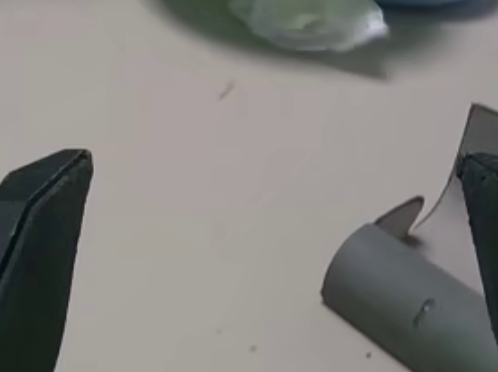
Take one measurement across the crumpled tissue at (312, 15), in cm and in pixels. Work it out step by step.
True span ≈ 8.5 cm
Endpoints: (236, 15), (382, 15)
Span in the image = 382 - 236 = 146 px
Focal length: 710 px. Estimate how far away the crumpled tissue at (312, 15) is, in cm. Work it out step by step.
Distance = focal length · true span / span in the image = 710 · 8.5 / 146 = 41.3 cm
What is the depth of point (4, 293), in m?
0.086
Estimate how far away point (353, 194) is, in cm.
29.1
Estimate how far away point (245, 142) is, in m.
0.312
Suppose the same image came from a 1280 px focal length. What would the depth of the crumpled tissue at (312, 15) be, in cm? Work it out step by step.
Distance = focal length · true span / span in the image = 1280 · 8.5 / 146 = 74.5 cm
